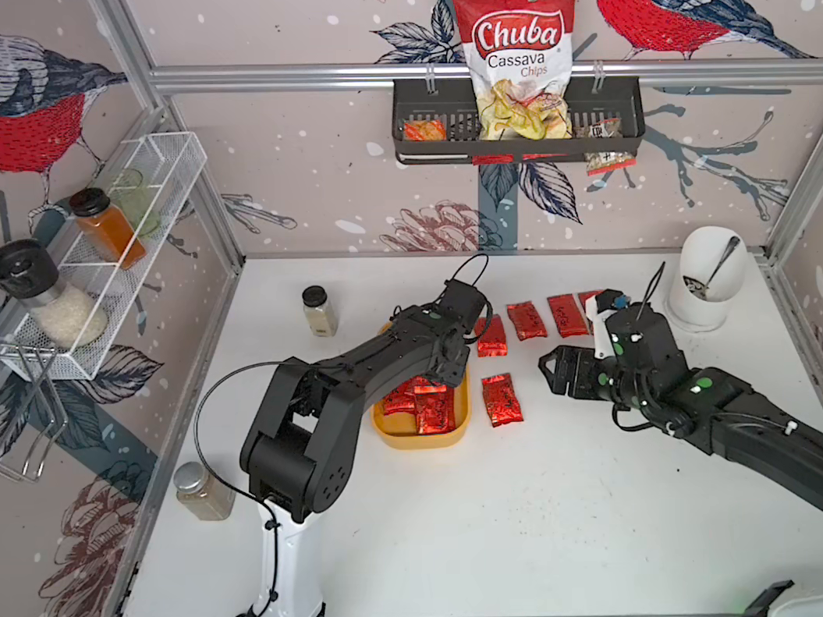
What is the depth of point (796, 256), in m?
1.229
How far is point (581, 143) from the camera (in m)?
0.924
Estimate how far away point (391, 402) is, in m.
0.973
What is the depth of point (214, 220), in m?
1.165
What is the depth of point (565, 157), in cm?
91.6
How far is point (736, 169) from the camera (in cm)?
114.9
